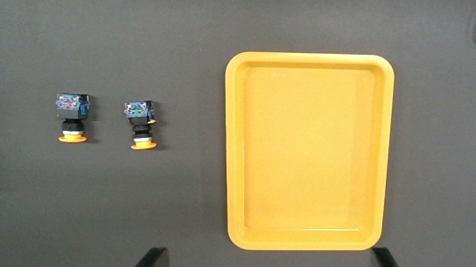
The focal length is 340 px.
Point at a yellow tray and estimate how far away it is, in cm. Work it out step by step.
Pixel: (310, 115)
Edge pixels: (306, 249), (310, 54)
Size in pixels = √((310 − 306)² + (249 − 54)²) = 195 px
True size ≈ 33.2 cm
Depth = focal length × true size / size in pixels = 340 × 33.2 / 195 = 57.9 cm
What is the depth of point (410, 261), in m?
0.637
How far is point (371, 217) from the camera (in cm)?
59.9
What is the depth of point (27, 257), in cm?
61.9
